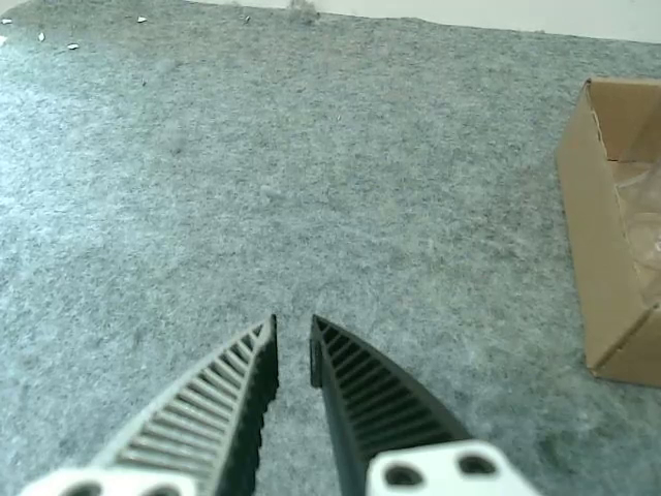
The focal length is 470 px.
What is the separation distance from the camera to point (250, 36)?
1.180 ft

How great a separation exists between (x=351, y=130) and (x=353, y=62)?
7.3 centimetres

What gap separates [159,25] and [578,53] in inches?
12.83

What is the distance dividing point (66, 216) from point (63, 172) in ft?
0.122

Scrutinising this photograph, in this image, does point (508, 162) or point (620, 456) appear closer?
point (620, 456)

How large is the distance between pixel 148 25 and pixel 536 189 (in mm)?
322

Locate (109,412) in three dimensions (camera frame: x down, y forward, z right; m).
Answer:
(0.065, 0.188, -0.088)

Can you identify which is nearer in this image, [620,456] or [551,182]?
[620,456]

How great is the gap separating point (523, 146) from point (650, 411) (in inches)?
6.20

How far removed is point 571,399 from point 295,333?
118 millimetres

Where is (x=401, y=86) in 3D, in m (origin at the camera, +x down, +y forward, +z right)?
(-0.111, 0.313, 0.048)

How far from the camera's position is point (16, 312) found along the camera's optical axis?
0.713ft

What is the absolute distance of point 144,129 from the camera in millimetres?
292

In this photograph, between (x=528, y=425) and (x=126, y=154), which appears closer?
(x=528, y=425)

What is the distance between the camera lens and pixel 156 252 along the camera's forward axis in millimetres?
234

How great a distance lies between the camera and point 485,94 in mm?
307

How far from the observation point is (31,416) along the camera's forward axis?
18.9 cm

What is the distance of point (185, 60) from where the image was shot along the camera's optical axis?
34.0 centimetres

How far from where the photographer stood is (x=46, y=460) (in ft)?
0.587

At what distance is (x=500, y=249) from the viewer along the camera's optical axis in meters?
0.232

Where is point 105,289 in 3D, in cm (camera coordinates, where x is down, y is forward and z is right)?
(1.8, 22.2, -10.6)
